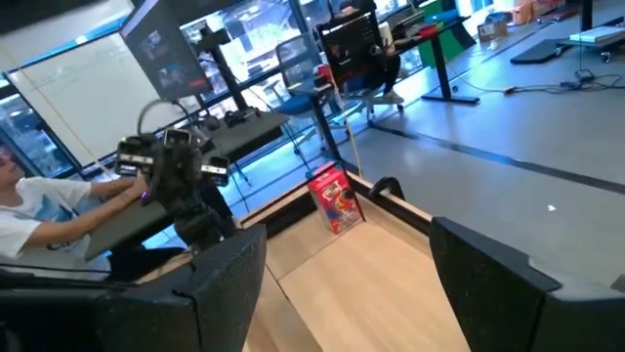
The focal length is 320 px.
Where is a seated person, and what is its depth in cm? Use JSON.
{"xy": [23, 220], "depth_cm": 97.0}
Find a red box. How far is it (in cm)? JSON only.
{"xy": [336, 199], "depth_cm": 67.6}
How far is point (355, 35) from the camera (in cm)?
233.6
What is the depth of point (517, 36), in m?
4.225
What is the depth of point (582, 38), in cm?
298.5
